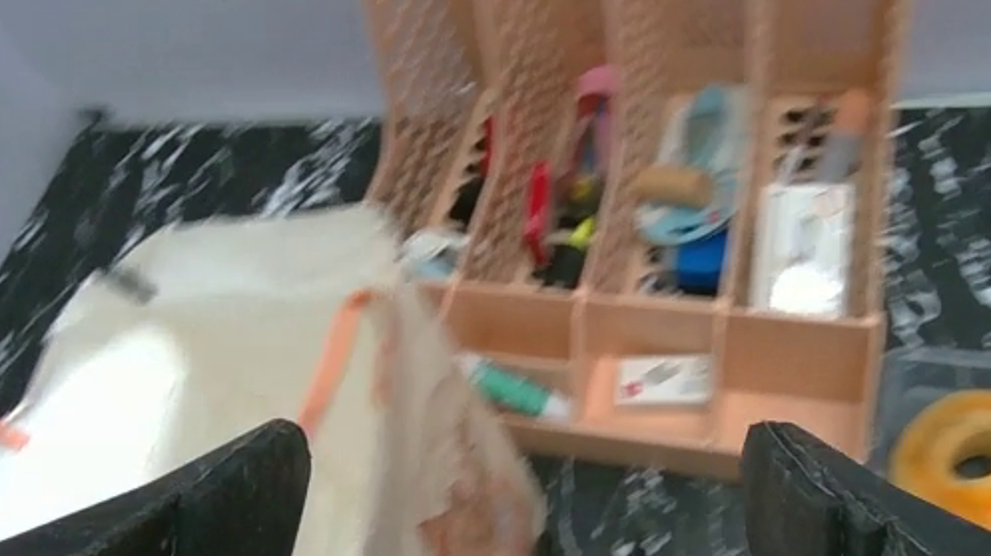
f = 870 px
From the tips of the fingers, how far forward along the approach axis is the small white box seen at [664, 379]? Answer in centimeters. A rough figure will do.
22
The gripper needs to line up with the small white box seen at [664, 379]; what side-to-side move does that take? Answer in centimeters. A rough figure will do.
7 right
